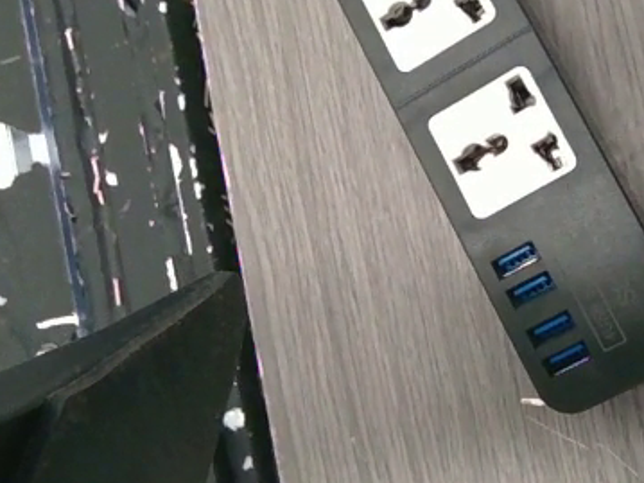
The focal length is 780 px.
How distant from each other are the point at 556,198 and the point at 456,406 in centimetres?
8.4

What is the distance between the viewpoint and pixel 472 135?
220mm

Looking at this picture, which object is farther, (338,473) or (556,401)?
(338,473)

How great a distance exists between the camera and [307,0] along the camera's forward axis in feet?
0.90

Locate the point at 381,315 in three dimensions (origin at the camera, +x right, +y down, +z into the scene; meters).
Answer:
(0.021, 0.025, 0.267)

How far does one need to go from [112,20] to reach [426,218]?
0.15 meters

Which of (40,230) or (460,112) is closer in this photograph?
(460,112)

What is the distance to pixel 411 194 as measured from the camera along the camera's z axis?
26.1 cm

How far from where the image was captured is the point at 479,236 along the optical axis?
21.9 centimetres

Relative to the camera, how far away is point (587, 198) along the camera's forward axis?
0.21 m

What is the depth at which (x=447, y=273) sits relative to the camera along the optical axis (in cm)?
25.6

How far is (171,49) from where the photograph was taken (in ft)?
0.98

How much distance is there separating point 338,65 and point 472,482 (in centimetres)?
14.8

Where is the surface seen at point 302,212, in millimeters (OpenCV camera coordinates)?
(-6, -10, 279)

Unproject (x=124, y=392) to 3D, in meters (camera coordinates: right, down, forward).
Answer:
(-0.025, 0.020, 0.110)

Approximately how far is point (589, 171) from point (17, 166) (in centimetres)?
22.7

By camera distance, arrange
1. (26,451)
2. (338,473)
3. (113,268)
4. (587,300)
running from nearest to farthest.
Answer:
1. (26,451)
2. (587,300)
3. (338,473)
4. (113,268)

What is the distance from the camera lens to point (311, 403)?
0.916 ft

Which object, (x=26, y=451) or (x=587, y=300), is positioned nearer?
(x=26, y=451)

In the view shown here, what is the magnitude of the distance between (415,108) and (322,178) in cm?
5.7

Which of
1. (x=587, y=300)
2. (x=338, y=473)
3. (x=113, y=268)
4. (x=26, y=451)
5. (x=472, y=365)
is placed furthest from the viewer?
(x=113, y=268)

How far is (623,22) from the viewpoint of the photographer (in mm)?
227
